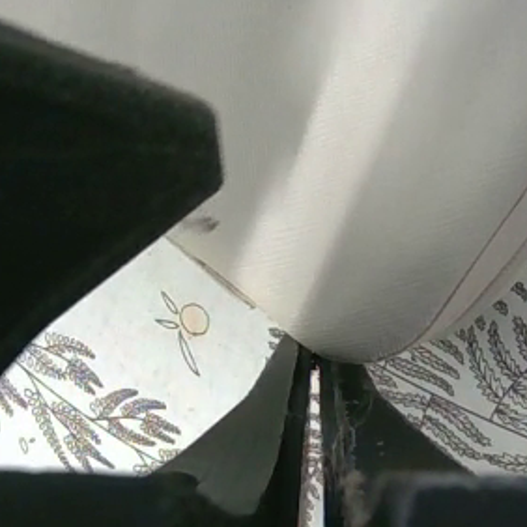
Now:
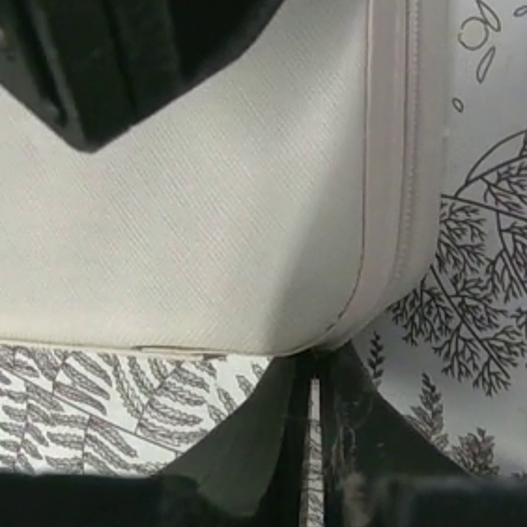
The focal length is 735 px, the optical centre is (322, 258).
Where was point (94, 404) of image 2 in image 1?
[437, 382]
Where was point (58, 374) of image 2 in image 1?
hidden
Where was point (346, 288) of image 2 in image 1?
moved
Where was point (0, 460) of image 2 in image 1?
hidden
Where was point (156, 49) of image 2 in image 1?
moved
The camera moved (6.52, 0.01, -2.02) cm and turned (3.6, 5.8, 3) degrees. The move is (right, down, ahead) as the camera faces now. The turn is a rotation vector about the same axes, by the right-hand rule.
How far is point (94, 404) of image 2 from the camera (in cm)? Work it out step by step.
In image 1: (437, 382)
Lens distortion: small
With the camera's turn undone = (437, 382) rotated by (-3.6, -5.8, -3) degrees = (370, 424)
Shift in x = 370 − 94 = 276 px
Pixels from centre = 370 − 322 = 48 px
Depth = (focal length × move right − pixels from centre × move ahead) / shift = (735 × 6.52 − 48 × (-2.02)) / 276 = (4792.2 − (-96.96)) / 276 = 4889.16 / 276 = 17.7 cm
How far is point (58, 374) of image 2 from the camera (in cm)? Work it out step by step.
In image 1: hidden, so can't triangulate
Estimated depth ≈ 17.9 cm
